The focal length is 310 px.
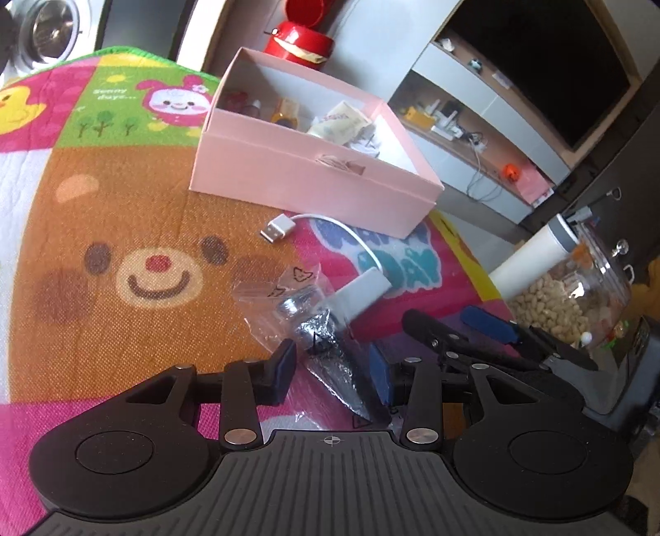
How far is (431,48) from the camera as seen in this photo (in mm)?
1247

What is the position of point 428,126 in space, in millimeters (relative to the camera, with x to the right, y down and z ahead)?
(643, -952, 1781)

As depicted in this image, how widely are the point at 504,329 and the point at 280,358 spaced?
0.199 metres

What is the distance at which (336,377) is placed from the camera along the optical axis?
140mm

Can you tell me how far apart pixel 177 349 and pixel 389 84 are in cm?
170.1

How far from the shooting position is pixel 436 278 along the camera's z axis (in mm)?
280

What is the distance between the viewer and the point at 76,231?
0.142 m

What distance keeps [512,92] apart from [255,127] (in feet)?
7.218

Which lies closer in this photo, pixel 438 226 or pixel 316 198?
pixel 316 198

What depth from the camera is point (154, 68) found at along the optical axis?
28.9 centimetres

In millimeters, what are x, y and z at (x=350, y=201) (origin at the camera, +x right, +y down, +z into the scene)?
(17, -57, 242)

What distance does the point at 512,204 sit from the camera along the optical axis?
2198 mm

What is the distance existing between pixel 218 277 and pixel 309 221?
9.6cm

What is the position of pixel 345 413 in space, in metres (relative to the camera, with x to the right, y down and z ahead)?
(0.009, 0.078, 0.159)

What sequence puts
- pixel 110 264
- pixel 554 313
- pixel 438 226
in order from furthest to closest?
pixel 554 313
pixel 438 226
pixel 110 264

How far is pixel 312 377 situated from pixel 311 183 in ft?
0.447

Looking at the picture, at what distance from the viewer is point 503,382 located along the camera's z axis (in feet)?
0.258

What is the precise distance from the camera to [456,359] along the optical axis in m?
0.153

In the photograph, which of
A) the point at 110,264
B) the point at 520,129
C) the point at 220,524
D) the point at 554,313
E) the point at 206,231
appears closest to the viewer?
the point at 220,524

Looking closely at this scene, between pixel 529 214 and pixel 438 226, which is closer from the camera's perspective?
pixel 438 226

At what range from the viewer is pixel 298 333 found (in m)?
0.151

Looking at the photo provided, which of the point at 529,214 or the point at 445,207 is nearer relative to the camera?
the point at 445,207

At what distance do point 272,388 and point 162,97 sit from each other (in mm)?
329
